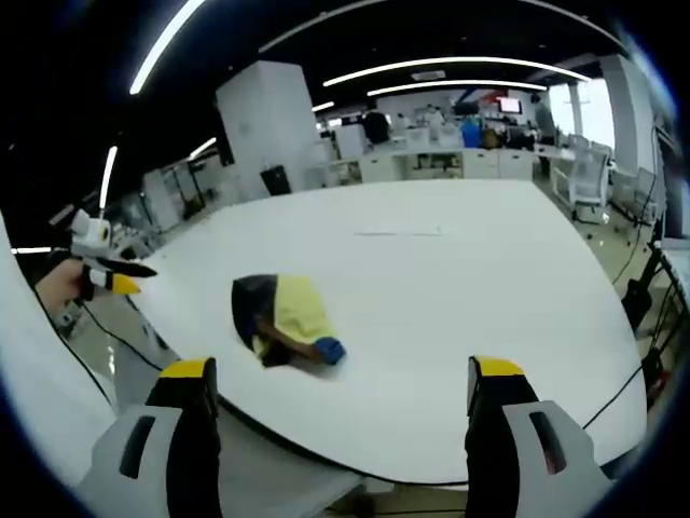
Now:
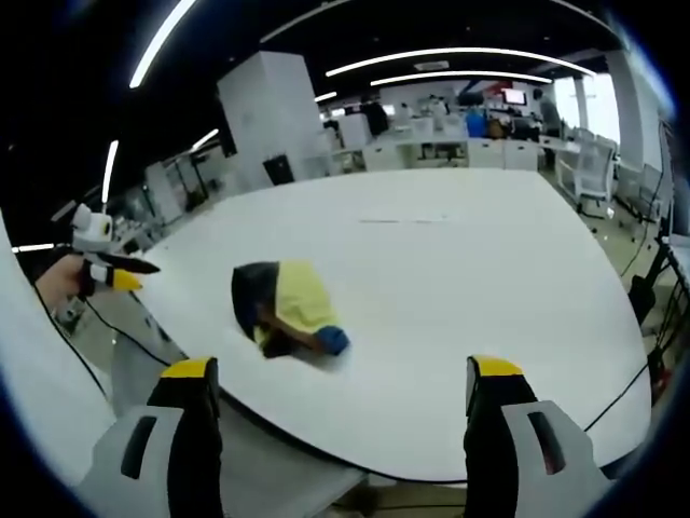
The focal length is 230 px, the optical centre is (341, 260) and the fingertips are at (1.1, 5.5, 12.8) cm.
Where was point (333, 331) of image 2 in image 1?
[330, 342]
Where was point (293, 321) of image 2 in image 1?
[291, 332]
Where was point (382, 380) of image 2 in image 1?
[378, 388]
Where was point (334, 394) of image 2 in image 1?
[332, 402]
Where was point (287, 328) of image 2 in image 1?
[285, 339]
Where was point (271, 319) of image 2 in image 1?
[269, 330]
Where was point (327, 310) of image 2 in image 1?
[324, 321]
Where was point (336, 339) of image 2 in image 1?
[333, 349]
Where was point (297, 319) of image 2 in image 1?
[295, 331]
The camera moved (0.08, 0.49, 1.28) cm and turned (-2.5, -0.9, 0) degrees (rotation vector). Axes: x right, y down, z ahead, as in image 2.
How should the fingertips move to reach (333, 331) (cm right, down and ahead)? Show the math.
Same point in image 1: (330, 342)
Lens distortion: small
Without the rotation = (330, 342) rotated by (2.5, 0.9, 0) degrees = (334, 331)
Shift in x = 334 - 333 = 1 px, too small to triangulate
Estimated depth ≈ 32.5 cm
Right of the camera ≈ -1.2 cm
Down from the camera ≈ 10.5 cm
From the fingertips = (right, down, depth) - fingertips = (-1.2, 10.5, 32.5) - (1.1, 5.5, 12.8) = (-2.3, 5.0, 19.7) cm
Is that point where the fingertips would close? no
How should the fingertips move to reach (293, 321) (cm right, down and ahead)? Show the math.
Same point in image 1: (291, 332)
Lens distortion: small
Without the rotation = (291, 332) rotated by (2.5, 0.9, 0) degrees = (295, 321)
Shift in x = 295 - 293 = 2 px, too small to triangulate
Estimated depth ≈ 36.2 cm
Right of the camera ≈ -7.8 cm
Down from the camera ≈ 10.0 cm
From the fingertips = (right, down, depth) - fingertips = (-7.8, 10.0, 36.2) - (1.1, 5.5, 12.8) = (-8.9, 4.5, 23.4) cm
Is that point where the fingertips would close? no
